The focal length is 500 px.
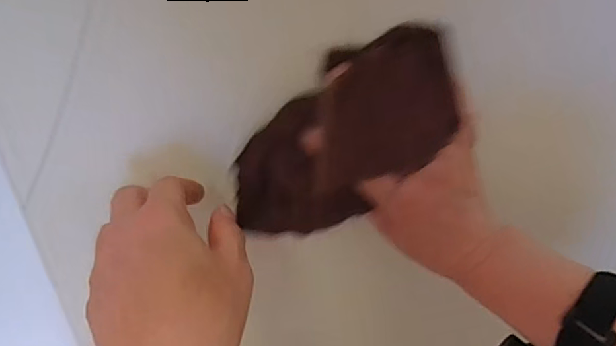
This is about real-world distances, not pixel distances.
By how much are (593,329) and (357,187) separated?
0.16 metres

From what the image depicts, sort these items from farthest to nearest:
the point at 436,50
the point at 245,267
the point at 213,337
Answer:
1. the point at 436,50
2. the point at 245,267
3. the point at 213,337

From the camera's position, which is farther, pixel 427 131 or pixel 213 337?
pixel 427 131

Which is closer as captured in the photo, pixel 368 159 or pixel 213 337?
pixel 213 337

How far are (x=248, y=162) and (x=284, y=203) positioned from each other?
0.115 ft

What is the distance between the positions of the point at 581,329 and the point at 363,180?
0.15 metres

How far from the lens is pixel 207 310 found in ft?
0.68

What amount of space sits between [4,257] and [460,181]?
35.21 inches

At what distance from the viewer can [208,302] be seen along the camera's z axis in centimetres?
20.9

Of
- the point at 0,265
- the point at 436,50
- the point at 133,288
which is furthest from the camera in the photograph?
the point at 0,265

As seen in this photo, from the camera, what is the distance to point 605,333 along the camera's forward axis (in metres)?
0.29

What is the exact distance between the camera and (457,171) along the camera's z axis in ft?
1.05

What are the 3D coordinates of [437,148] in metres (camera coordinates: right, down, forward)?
(0.080, -0.015, 0.308)

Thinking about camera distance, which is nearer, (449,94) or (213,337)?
(213,337)

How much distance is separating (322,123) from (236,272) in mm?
103

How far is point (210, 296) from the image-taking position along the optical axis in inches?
8.37

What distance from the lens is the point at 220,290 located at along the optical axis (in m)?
0.22

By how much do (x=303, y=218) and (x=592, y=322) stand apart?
0.18m

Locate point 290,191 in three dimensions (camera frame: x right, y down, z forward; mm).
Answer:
(-11, 12, 317)

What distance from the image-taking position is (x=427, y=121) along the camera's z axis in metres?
0.30

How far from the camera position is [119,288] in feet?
0.76

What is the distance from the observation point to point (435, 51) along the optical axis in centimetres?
28.4

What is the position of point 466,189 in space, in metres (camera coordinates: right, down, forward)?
(0.103, 0.011, 0.326)
